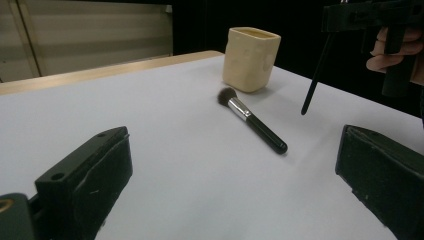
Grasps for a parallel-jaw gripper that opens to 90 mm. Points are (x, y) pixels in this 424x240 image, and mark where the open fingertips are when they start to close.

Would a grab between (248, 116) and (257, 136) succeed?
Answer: No

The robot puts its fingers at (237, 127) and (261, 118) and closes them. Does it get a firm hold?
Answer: Yes

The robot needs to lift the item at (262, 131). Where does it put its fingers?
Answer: [[240, 130], [264, 121]]

